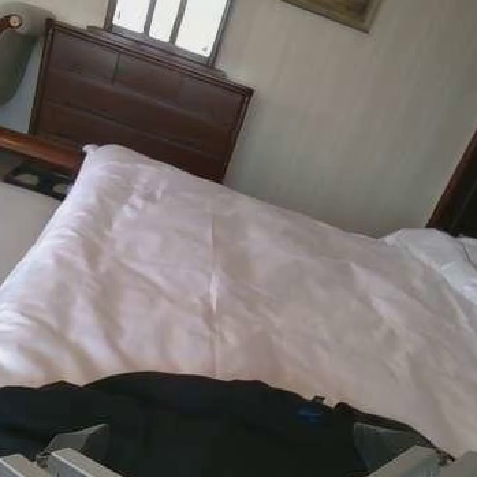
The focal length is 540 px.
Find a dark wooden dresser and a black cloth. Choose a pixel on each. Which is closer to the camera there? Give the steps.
Dark wooden dresser: pixel (108, 89), depth ≈ 297.2 cm
Black cloth: pixel (181, 428), depth ≈ 57.3 cm
Compare the depths: 57.3 < 297.2
Answer: black cloth
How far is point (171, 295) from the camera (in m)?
0.892
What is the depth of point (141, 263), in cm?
97.7
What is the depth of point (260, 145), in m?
3.612
